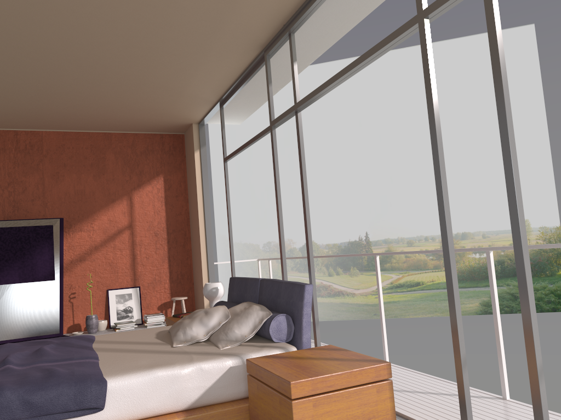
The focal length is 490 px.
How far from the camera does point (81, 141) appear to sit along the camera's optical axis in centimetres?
709

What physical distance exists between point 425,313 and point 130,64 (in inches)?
790

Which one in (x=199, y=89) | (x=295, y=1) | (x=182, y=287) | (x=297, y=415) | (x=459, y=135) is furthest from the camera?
(x=459, y=135)

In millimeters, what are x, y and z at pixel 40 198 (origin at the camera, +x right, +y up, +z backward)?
(-3360, 165, -6795)

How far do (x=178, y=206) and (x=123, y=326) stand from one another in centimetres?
197

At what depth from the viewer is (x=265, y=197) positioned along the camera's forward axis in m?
24.7

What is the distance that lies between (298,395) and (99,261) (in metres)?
5.47

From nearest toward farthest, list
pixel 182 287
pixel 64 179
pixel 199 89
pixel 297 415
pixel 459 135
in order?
pixel 297 415
pixel 199 89
pixel 64 179
pixel 182 287
pixel 459 135

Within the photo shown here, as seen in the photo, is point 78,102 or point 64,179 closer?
point 78,102

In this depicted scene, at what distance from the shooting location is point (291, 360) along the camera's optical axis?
8.77 ft

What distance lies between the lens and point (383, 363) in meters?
2.44

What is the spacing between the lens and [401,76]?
2311cm

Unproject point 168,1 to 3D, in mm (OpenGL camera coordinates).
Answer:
(-865, 1614, -3753)

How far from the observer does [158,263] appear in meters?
7.33

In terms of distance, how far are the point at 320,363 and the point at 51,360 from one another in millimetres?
1753

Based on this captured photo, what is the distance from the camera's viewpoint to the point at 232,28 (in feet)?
14.0

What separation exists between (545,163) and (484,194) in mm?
2845

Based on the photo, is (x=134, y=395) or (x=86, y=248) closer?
(x=134, y=395)

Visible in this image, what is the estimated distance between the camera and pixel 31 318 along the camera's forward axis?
6174mm

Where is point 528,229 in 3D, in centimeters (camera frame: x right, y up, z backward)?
(1083, -85, -2117)

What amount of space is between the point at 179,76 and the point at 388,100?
19.3m

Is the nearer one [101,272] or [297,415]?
[297,415]

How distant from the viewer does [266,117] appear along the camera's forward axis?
24914mm
